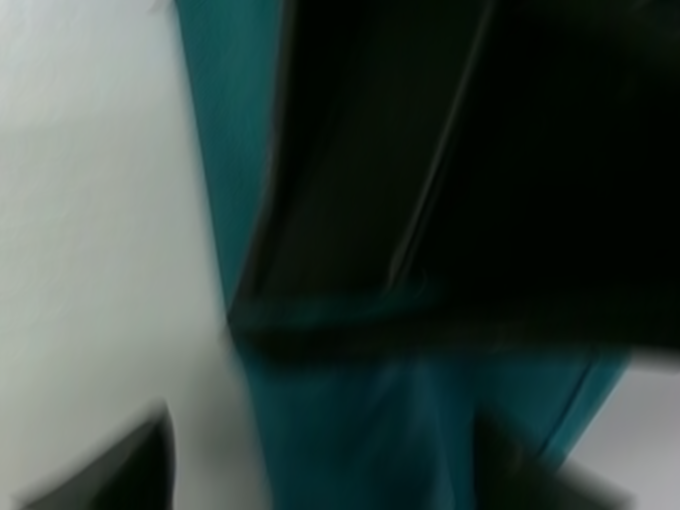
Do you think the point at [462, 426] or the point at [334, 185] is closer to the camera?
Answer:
the point at [334, 185]
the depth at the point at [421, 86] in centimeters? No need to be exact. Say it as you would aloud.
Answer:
ten centimetres
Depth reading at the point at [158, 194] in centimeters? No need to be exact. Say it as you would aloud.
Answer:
fifteen centimetres
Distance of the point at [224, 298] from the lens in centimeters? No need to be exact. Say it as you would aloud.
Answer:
fifteen centimetres
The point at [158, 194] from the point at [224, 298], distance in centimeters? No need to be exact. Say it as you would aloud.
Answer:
two centimetres
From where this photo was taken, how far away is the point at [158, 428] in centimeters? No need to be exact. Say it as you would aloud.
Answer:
fourteen centimetres
